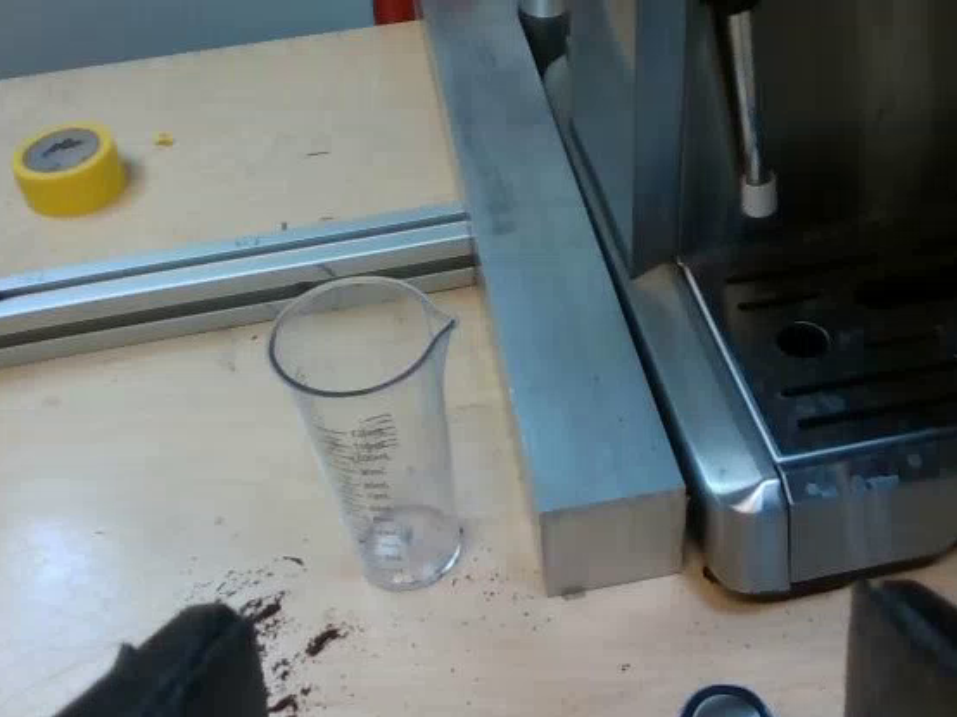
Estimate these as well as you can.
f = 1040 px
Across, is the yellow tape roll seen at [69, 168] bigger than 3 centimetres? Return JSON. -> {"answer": true}
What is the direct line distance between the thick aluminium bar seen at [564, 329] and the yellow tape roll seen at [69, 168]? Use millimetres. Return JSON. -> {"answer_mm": 309}
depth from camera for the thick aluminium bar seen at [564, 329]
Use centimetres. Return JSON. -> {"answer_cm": 40.8}
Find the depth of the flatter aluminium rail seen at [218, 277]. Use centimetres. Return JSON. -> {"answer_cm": 48.2}
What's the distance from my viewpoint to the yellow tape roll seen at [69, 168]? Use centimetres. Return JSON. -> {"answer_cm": 55.3}
